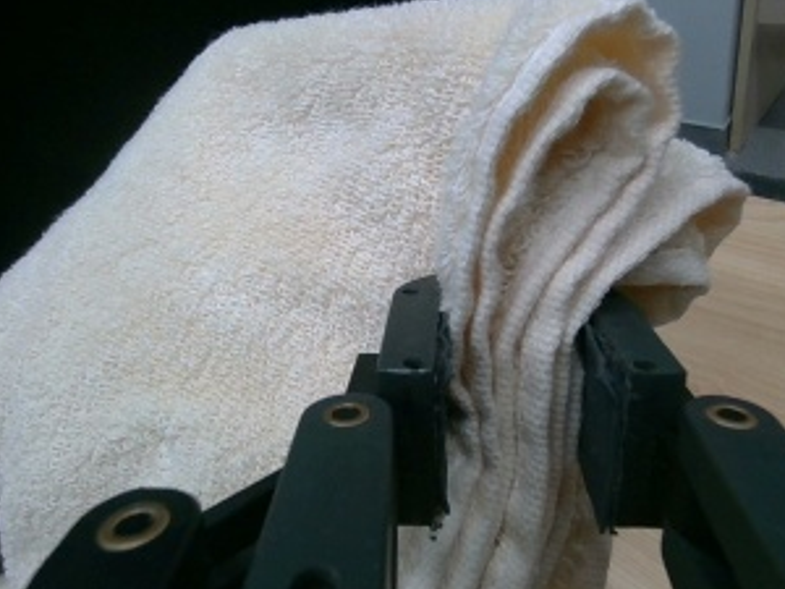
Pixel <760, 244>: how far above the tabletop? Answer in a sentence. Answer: Its height is 0.0 centimetres.
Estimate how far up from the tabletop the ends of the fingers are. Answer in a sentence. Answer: The drop is 21.2 centimetres.
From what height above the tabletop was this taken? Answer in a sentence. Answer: The camera is at 29.4 centimetres.
